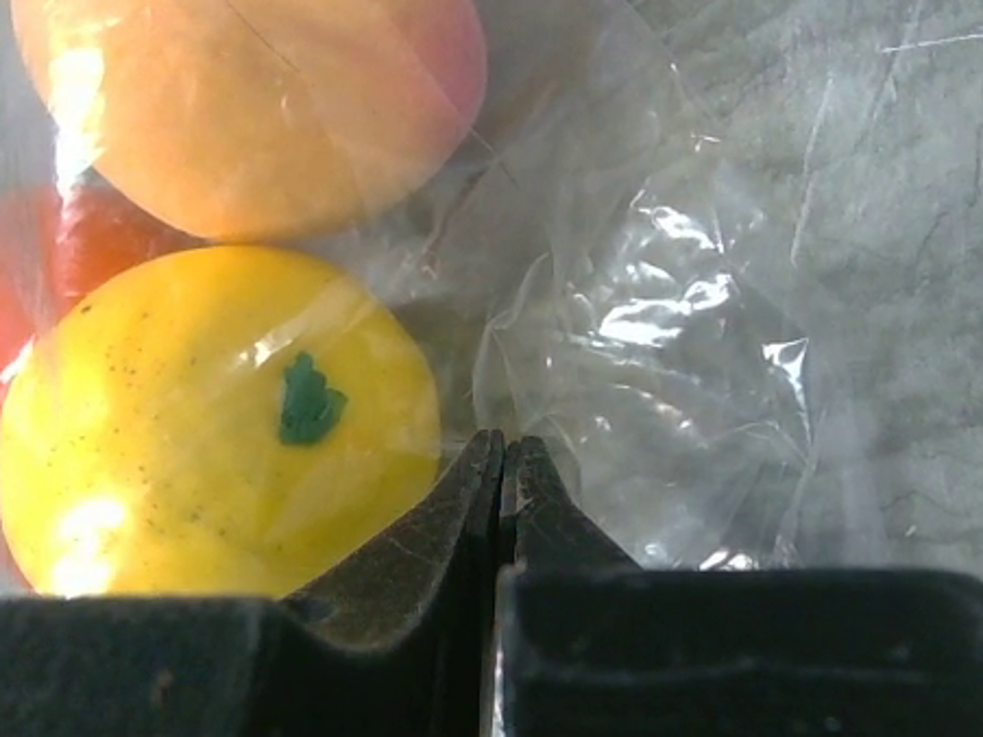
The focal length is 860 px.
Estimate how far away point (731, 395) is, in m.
0.14
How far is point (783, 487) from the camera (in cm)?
14.1
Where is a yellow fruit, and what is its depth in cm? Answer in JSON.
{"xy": [216, 428], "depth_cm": 13.8}
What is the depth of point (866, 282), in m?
0.13
